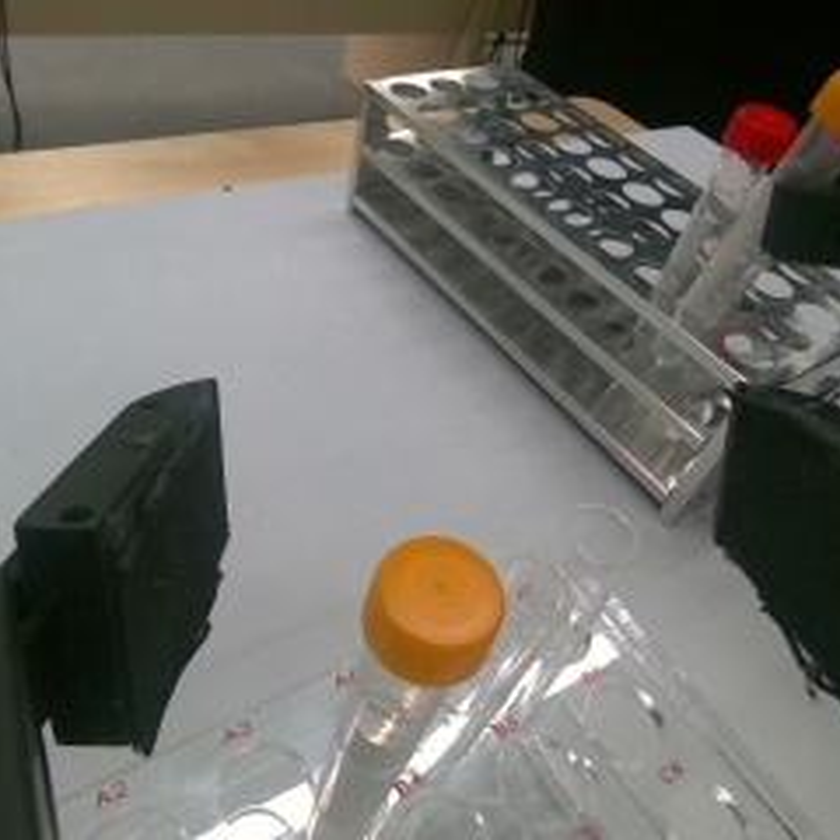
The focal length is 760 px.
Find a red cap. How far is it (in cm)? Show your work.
Pixel: (757, 134)
Opposite edges: (747, 159), (772, 109)
Size in the image = sqrt((772 - 747)^2 + (159 - 109)^2) = 56 px
Physical size: about 1.8 cm
Distance = focal length * physical size / size in the image = 760 * 1.8 / 56 = 24.4 cm
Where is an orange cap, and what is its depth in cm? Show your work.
Pixel: (435, 603)
Opposite edges: (409, 681), (455, 545)
Size in the image = sqrt((455 - 409)^2 + (681 - 545)^2) = 144 px
Physical size: about 2.2 cm
Distance = focal length * physical size / size in the image = 760 * 2.2 / 144 = 11.6 cm
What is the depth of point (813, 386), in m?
0.283
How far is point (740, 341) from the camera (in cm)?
26.7
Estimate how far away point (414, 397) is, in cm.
32.6
